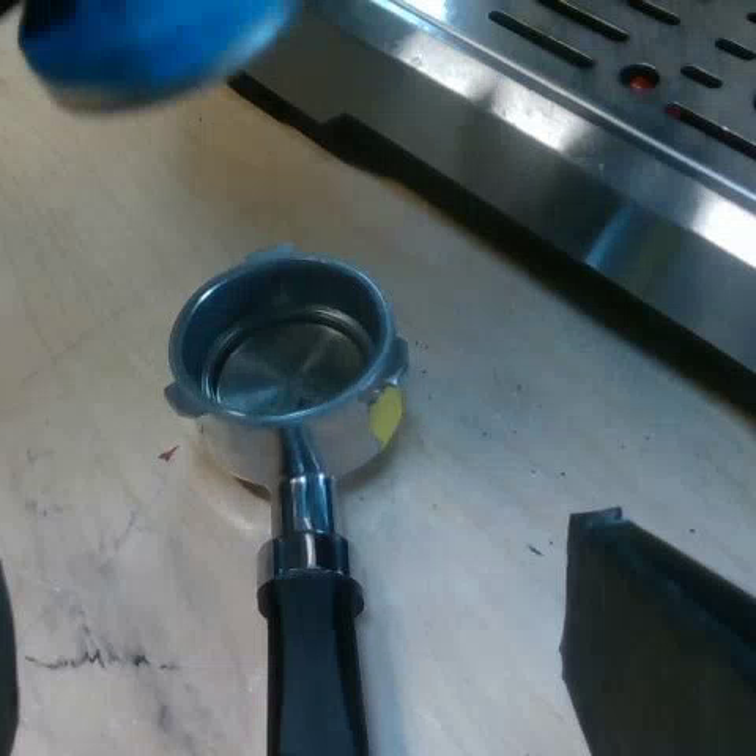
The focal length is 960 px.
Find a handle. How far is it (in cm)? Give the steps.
Position in the image: (309, 607)
Endpoints: (269, 665), (357, 662)
Size in pixels = √((357 − 269)² + (665 − 662)²) = 88 px
Actual size ≈ 2.0 cm
Distance = focal length × actual size / size in pixels = 960 × 2.0 / 88 = 21.8 cm
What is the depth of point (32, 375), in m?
0.299
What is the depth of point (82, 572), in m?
0.260
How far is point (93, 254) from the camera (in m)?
0.325
